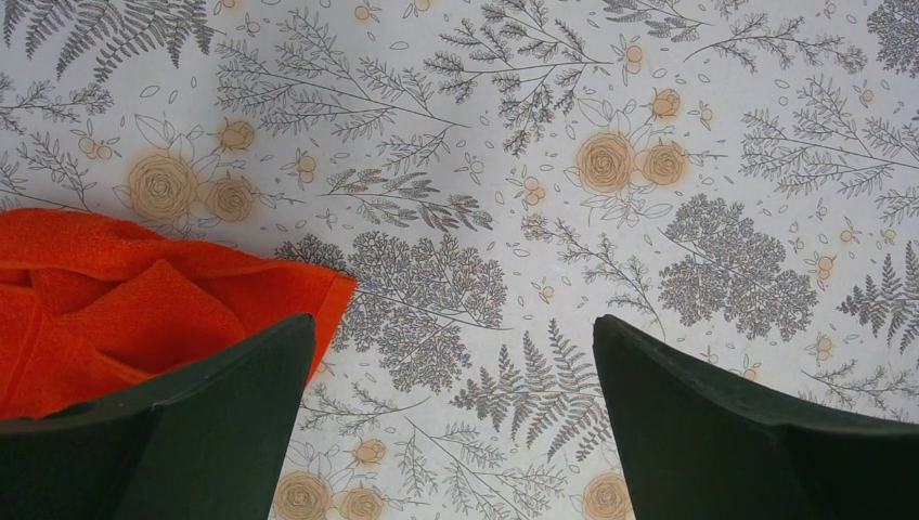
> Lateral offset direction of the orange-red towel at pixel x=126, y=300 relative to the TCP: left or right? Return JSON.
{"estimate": "left"}
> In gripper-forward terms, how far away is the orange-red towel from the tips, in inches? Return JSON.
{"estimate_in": 2.3}
